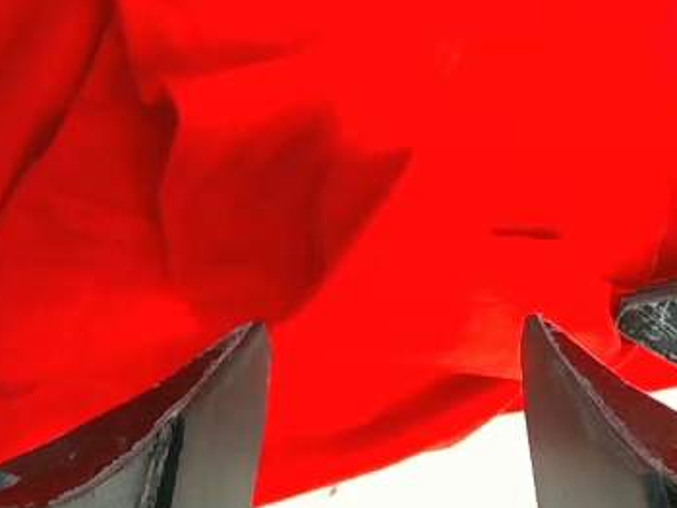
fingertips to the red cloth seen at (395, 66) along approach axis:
9 centimeters
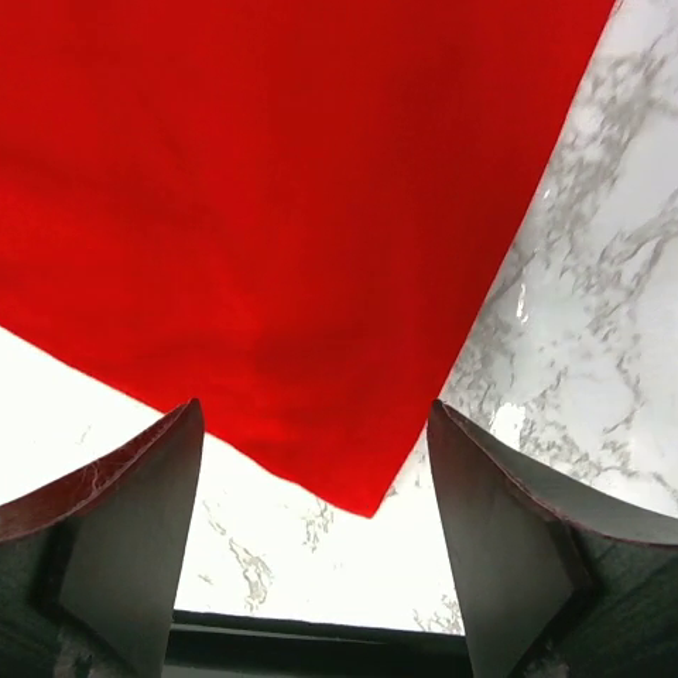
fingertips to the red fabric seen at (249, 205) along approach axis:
5 centimeters
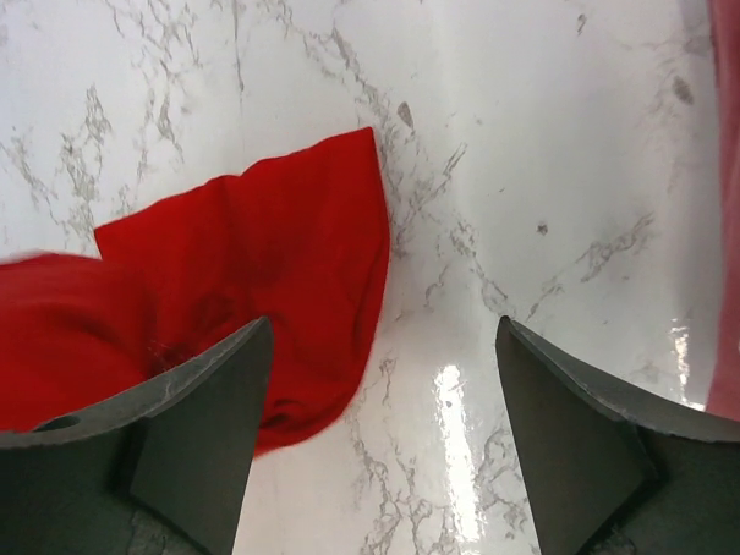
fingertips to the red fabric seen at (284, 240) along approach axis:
11 centimeters
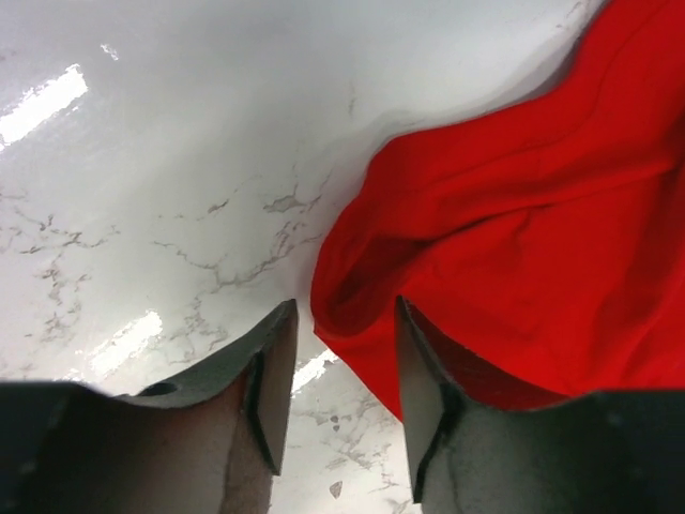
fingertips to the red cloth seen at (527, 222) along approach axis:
4 centimeters
